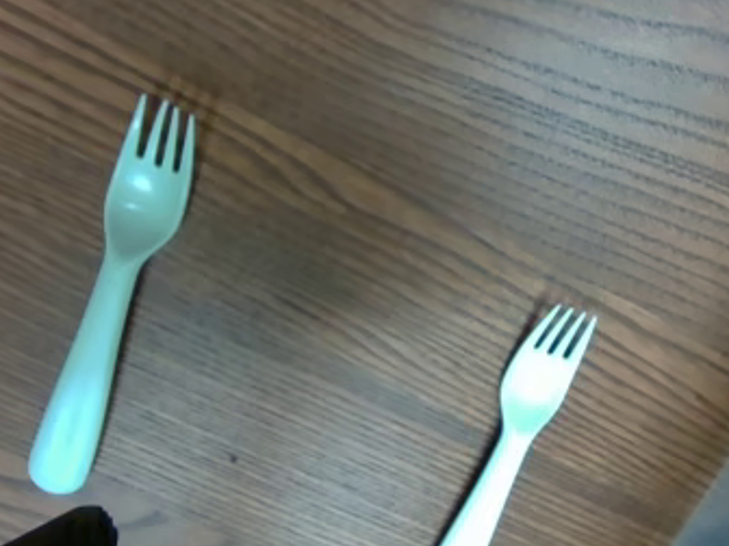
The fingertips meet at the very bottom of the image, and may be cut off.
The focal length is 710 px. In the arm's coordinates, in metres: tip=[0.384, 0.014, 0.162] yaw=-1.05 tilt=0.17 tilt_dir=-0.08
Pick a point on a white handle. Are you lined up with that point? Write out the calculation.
White handle: at (70, 425)
Spot straight below the gripper: (419, 243)
Offset right in the image ~ -0.130 m
Offset up in the image ~ -0.065 m
Image right, in the arm's axes = (cos(yaw), sin(yaw)) = (cos(-1.05), sin(-1.05)) = (0.498, -0.867)
Image up, in the arm's axes = (-sin(yaw), cos(yaw)) = (0.867, 0.498)
Move = offset right * image right + offset up * image up = -0.130 * (0.498, -0.867) + (-0.065) * (0.867, 0.498) = (-0.121, 0.080) m
Goal = tip + move = (0.384, 0.014) + (-0.121, 0.080) = (0.263, 0.094) m
Distance to move = sqrt((-0.121)**2 + 0.080**2) = 0.145 m
Lined up (within 0.02 m)? 0.145 >= 0.02, so no
